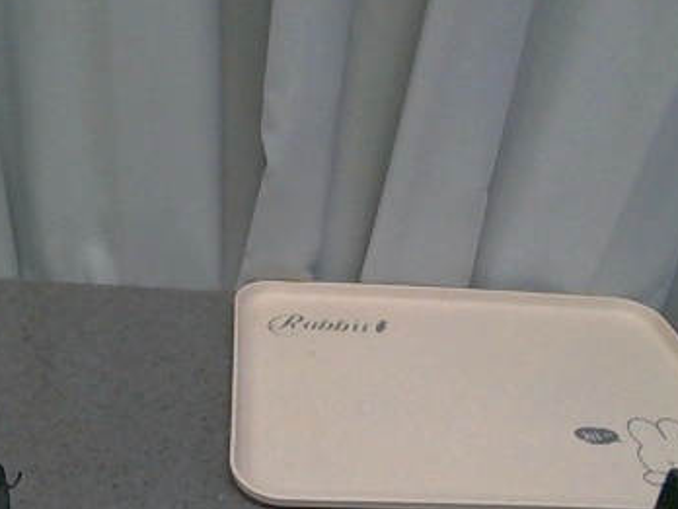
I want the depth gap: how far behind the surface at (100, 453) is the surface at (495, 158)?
Approximately 19.0 cm

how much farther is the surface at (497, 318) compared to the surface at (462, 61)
Approximately 9.4 cm

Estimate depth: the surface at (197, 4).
Approximately 58.4 cm

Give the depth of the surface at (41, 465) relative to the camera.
Approximately 46.8 cm

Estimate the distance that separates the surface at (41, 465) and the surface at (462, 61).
Approximately 41.6 cm

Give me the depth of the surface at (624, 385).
Approximately 63.5 cm

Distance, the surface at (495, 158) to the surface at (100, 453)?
Approximately 39.9 cm

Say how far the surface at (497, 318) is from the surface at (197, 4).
Approximately 36.1 cm

